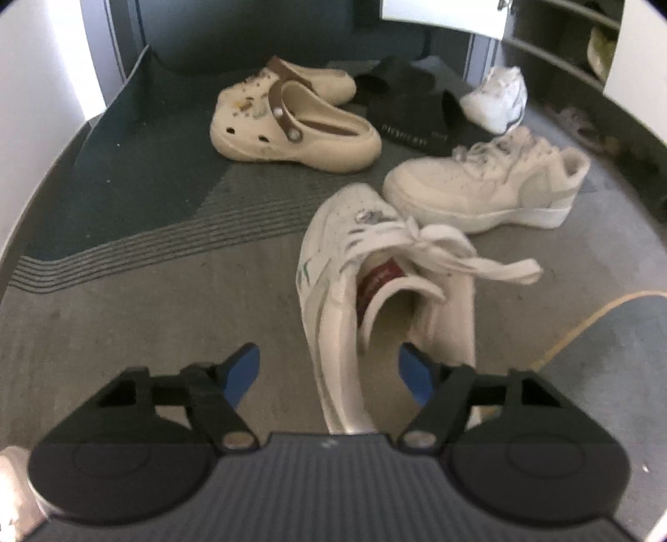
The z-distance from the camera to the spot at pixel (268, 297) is 26.8 cm.
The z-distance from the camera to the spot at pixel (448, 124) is 41.8 cm.
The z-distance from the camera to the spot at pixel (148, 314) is 25.6 cm.
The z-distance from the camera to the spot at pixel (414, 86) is 55.6 cm.
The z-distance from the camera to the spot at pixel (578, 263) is 29.3 cm.
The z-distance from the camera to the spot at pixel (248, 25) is 60.1 cm.
